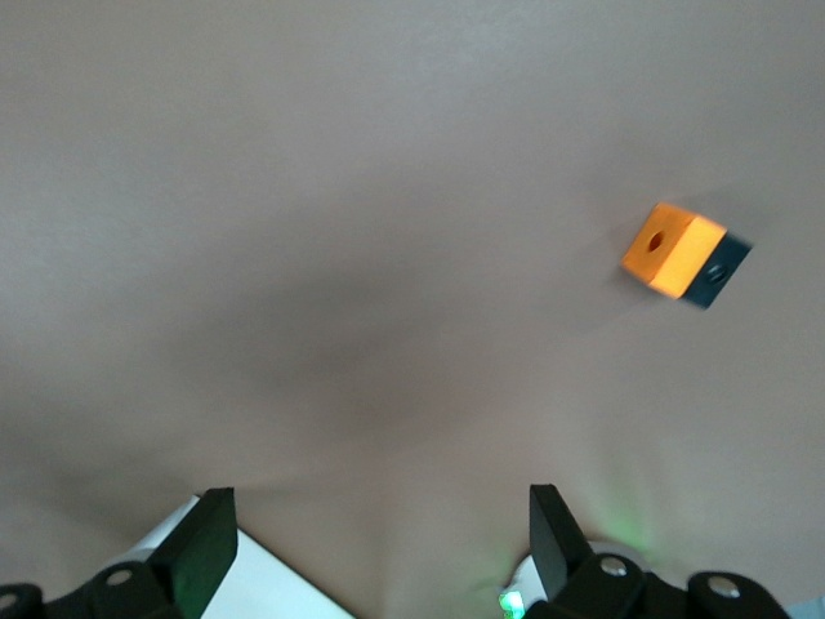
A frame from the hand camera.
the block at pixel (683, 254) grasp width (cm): 9.2
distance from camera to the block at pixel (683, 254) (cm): 45.0
